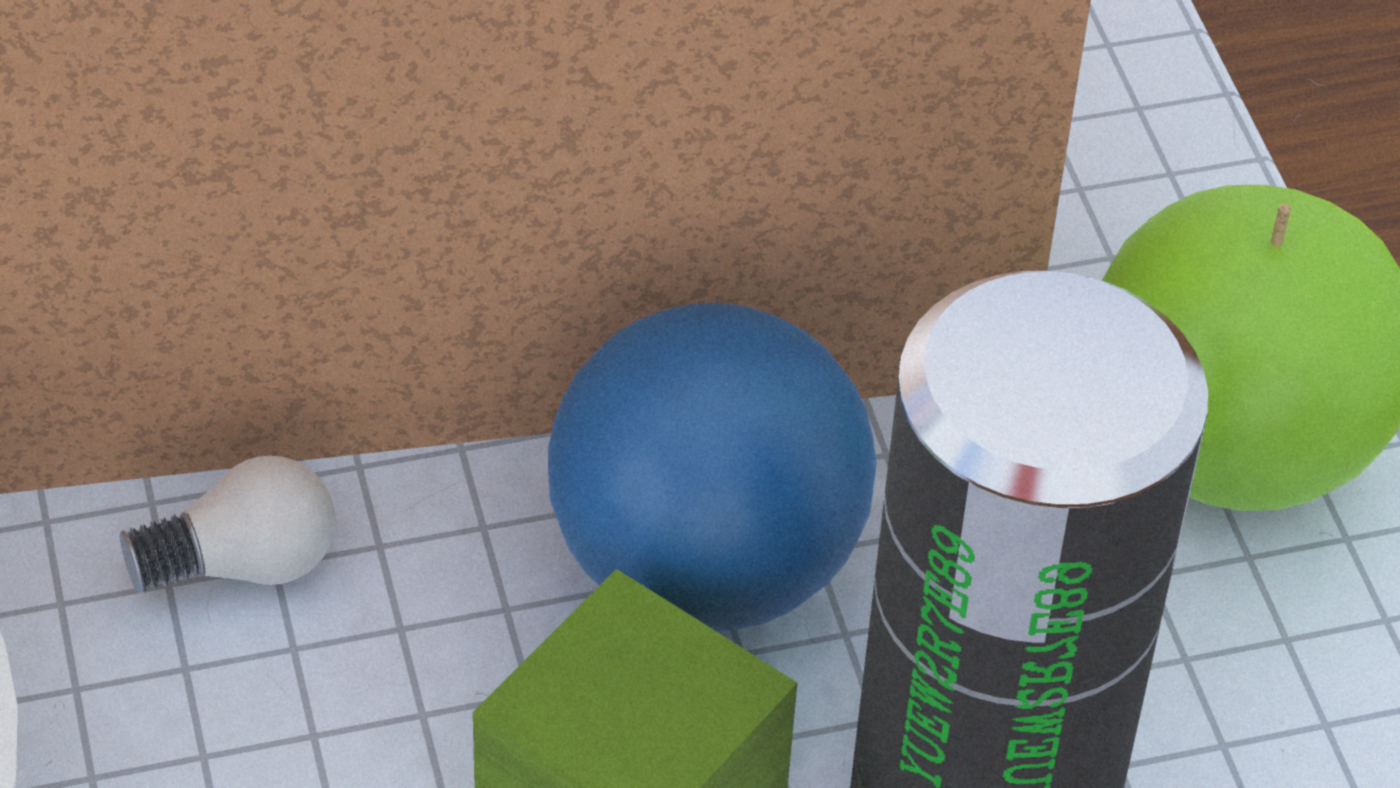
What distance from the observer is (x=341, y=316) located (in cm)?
71.6

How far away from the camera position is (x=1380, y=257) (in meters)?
0.72

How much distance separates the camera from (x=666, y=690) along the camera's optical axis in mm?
658

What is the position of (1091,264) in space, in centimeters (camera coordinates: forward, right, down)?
(79.4, 8.9, -3.0)

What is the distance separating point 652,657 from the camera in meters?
0.66

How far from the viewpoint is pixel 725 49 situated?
0.68 meters

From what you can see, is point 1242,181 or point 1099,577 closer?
point 1099,577

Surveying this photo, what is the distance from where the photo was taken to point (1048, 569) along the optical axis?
1.943 feet

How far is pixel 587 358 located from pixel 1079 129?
15.1cm

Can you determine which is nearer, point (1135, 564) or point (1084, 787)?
point (1135, 564)

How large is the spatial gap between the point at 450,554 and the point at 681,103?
0.11 metres

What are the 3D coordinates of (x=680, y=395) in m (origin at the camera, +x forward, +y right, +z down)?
(0.678, -0.004, 0.000)

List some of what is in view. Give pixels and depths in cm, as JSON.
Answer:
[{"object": "bulb", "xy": [239, 529], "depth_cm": 70.8}]

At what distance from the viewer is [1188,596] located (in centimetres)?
73.2

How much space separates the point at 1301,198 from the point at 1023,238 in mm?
58

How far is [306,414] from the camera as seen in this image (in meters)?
0.74

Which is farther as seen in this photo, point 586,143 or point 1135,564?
point 586,143

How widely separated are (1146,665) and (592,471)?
0.12 metres
